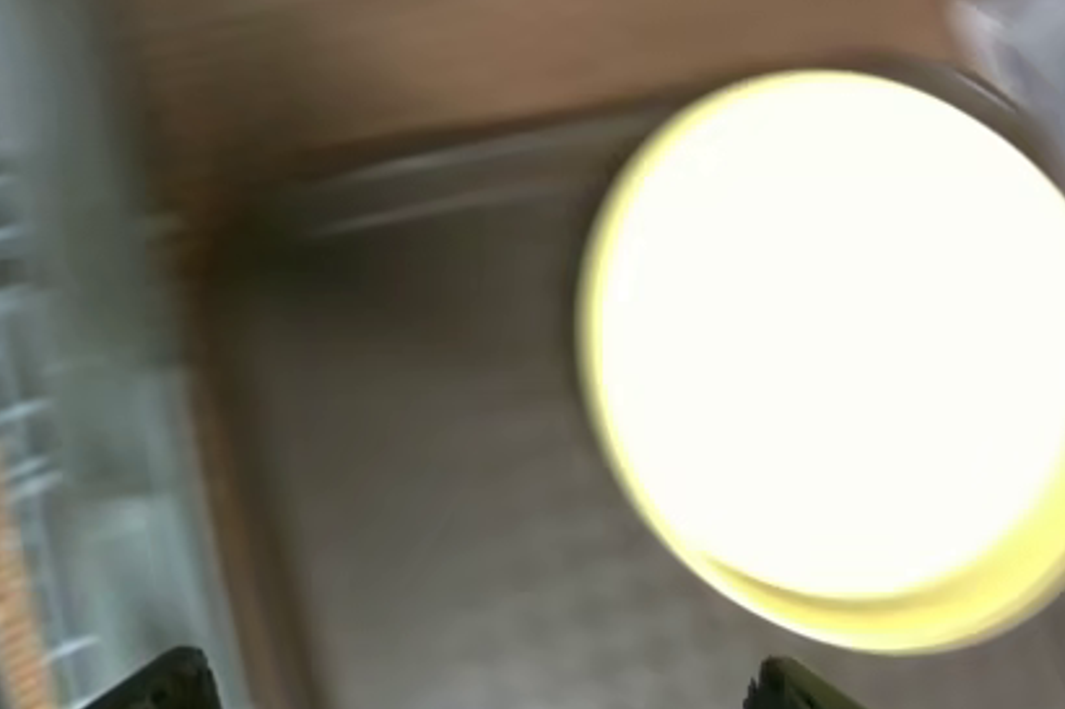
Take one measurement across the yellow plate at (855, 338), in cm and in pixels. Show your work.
Actual span ~ 19.6 cm
Edge pixels: (745, 83), (968, 640)
Span in pixels = sqrt((968 - 745)**2 + (640 - 83)**2) = 600 px
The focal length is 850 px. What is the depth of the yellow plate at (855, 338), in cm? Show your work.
Distance from the camera = focal length * actual span / span in pixels = 850 * 19.6 / 600 = 27.8 cm
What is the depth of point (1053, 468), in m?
0.285
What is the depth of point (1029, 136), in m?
0.308
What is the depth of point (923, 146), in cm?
29.2
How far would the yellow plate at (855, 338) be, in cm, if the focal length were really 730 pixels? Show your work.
Distance from the camera = focal length * actual span / span in pixels = 730 * 19.6 / 600 = 23.8 cm
